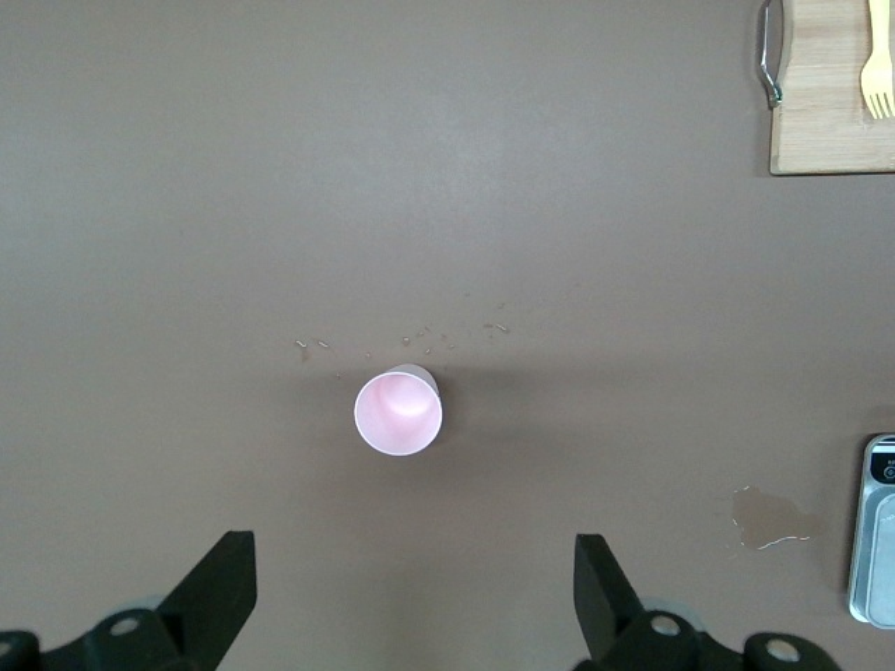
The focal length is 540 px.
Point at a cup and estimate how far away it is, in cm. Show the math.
Location: (399, 404)
Edges: (388, 371), (408, 455)
Apparent size = √((408 − 388)² + (455 − 371)²) = 86 px
Physical size ≈ 8.4 cm
Depth = focal length × physical size / apparent size = 540 × 8.4 / 86 = 52.7 cm
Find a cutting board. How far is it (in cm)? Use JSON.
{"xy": [825, 132], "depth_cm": 48.7}
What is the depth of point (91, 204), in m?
0.53
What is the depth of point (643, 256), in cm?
52.1
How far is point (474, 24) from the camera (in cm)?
48.9
